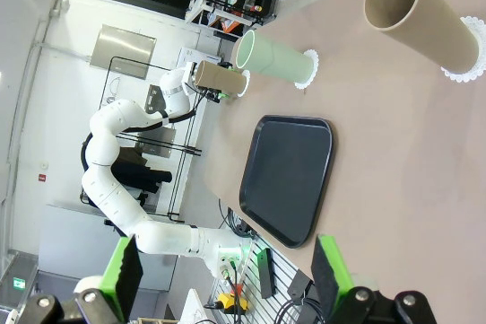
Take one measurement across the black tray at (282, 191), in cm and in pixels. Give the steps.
True span ≈ 26.3 cm
Opposite edges: (271, 233), (299, 118)
Span in the image = √((299 − 271)² + (233 − 118)²) = 118 px
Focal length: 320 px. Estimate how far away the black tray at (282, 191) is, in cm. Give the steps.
Distance = focal length × true span / span in the image = 320 × 26.3 / 118 = 71.3 cm
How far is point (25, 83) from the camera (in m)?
3.813
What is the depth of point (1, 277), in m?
3.742
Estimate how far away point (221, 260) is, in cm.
109.2
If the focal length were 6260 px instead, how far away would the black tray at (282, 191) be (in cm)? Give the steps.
Distance = focal length × true span / span in the image = 6260 × 26.3 / 118 = 1395.2 cm
